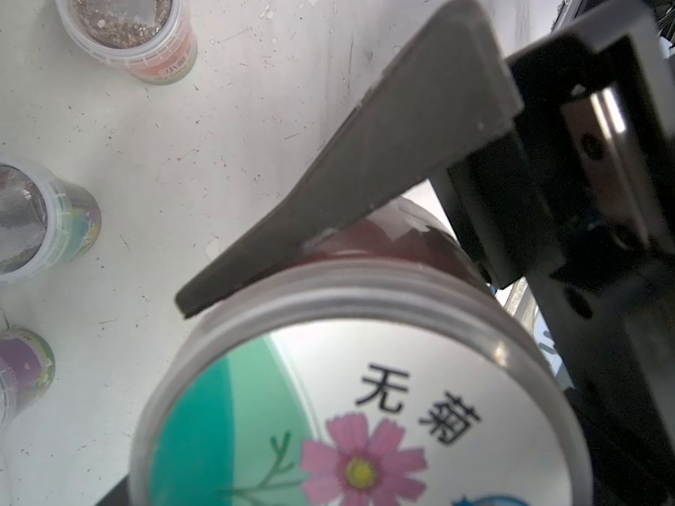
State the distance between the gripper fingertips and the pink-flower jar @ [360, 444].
3.8 centimeters

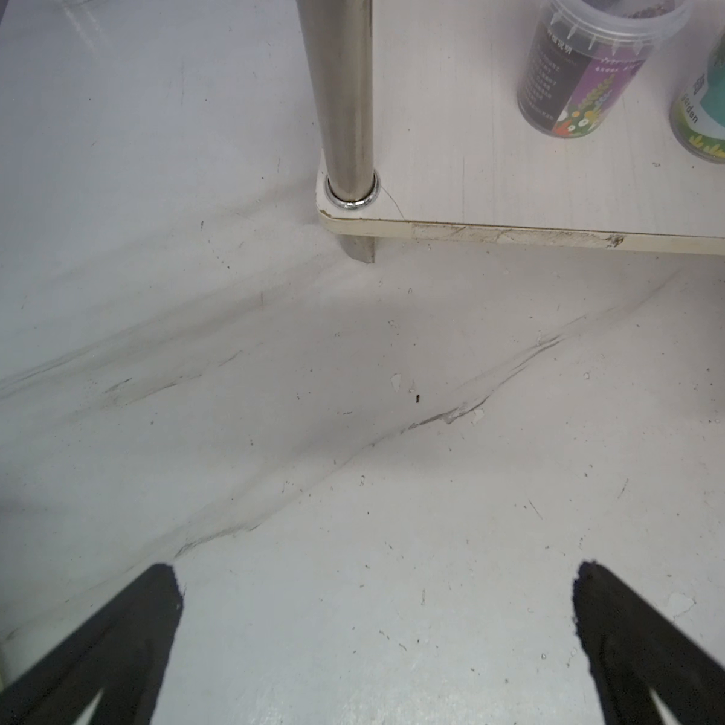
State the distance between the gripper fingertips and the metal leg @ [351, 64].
16.1 centimeters

